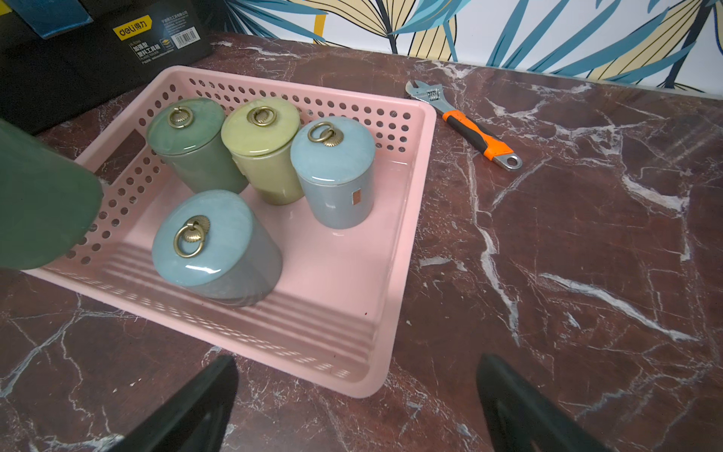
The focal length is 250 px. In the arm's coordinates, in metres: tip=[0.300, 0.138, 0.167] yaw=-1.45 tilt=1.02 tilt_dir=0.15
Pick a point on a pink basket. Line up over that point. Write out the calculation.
Pink basket: pixel (320, 330)
Going straight down, the gripper lands at: (360, 377)
Gap right in the picture ≈ -0.040 m
Gap up in the picture ≈ 0.040 m
Picture right, in the arm's axes = (cos(yaw), sin(yaw)) = (cos(-1.45), sin(-1.45)) = (0.121, -0.993)
Picture up, in the arm's axes = (-sin(yaw), cos(yaw)) = (0.993, 0.121)
Move = gap right × picture right + gap up × picture up = -0.040 × (0.121, -0.993) + 0.040 × (0.993, 0.121) = (0.035, 0.045) m
New position = tip + move = (0.300, 0.138) + (0.035, 0.045) = (0.335, 0.183) m
Distance to move = √(0.035² + 0.045²) = 0.057 m
Lined up already (within 0.02 m)? 0.057 ≥ 0.02, so no
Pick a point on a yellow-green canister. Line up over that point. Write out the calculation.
Yellow-green canister: pixel (260, 129)
Going straight down, the gripper lands at: (360, 377)
Gap right in the picture ≈ -0.095 m
Gap up in the picture ≈ 0.190 m
Picture right, in the arm's axes = (cos(yaw), sin(yaw)) = (cos(-1.45), sin(-1.45)) = (0.121, -0.993)
Picture up, in the arm's axes = (-sin(yaw), cos(yaw)) = (0.993, 0.121)
Move = gap right × picture right + gap up × picture up = -0.095 × (0.121, -0.993) + 0.190 × (0.993, 0.121) = (0.177, 0.117) m
New position = tip + move = (0.300, 0.138) + (0.177, 0.117) = (0.477, 0.255) m
Distance to move = √(0.177² + 0.117²) = 0.212 m
Lined up already (within 0.02 m)? 0.212 ≥ 0.02, so no
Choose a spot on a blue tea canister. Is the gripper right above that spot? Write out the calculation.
Blue tea canister: pixel (217, 253)
Going straight down, the gripper lands at: (360, 377)
Gap right in the picture ≈ -0.108 m
Gap up in the picture ≈ 0.075 m
Picture right, in the arm's axes = (cos(yaw), sin(yaw)) = (cos(-1.45), sin(-1.45)) = (0.121, -0.993)
Picture up, in the arm's axes = (-sin(yaw), cos(yaw)) = (0.993, 0.121)
Move = gap right × picture right + gap up × picture up = -0.108 × (0.121, -0.993) + 0.075 × (0.993, 0.121) = (0.061, 0.116) m
New position = tip + move = (0.300, 0.138) + (0.061, 0.116) = (0.361, 0.254) m
Distance to move = √(0.061² + 0.116²) = 0.131 m
Lined up (within 0.02 m)? 0.131 ≥ 0.02, so no
